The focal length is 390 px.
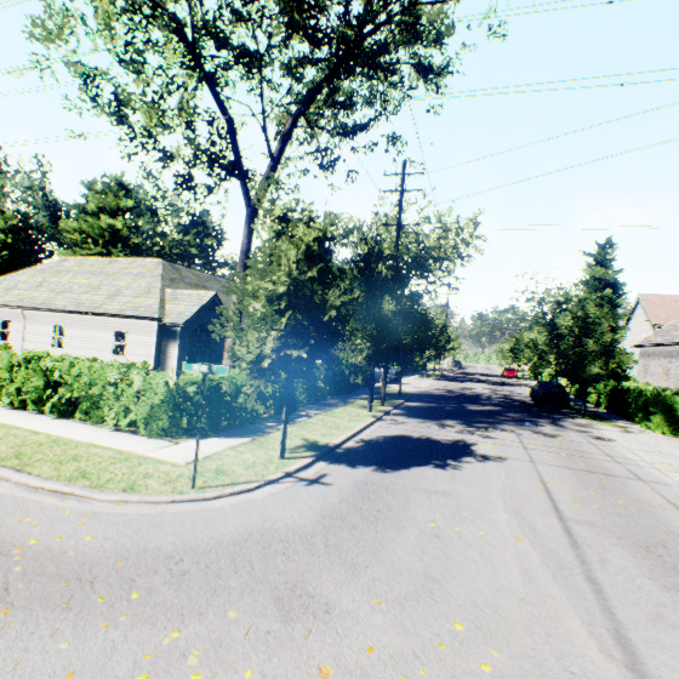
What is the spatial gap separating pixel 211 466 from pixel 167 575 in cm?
375

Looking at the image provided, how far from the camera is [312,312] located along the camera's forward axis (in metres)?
8.87

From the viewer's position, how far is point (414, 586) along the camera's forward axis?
4.91 m

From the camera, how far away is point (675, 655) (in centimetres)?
407

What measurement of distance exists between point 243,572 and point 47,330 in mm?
26682

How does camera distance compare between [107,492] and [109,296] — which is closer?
[107,492]

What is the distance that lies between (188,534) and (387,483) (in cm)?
436

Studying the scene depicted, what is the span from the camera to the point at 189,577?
4738 millimetres

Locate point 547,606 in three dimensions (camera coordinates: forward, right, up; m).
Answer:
(4.71, 2.54, -3.26)

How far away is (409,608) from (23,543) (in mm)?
4982

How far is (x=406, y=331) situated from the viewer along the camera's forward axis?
631 inches

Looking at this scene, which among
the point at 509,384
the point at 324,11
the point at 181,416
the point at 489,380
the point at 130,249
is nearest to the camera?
the point at 181,416

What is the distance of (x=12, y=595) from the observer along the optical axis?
13.8 ft

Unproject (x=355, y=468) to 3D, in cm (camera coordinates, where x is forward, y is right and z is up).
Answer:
(944, 41, -314)

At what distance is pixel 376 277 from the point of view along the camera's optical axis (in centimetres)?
1609

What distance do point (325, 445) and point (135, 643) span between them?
7.31 m

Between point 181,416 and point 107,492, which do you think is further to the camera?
point 181,416

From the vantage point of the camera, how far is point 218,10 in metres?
15.8

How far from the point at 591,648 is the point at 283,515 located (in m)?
4.39

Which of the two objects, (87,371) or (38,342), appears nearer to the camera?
(87,371)

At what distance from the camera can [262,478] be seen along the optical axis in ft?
26.2

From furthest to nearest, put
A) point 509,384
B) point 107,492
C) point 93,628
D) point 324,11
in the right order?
point 509,384 → point 324,11 → point 107,492 → point 93,628

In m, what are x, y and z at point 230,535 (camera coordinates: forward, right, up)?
(5.80, -1.59, -2.89)
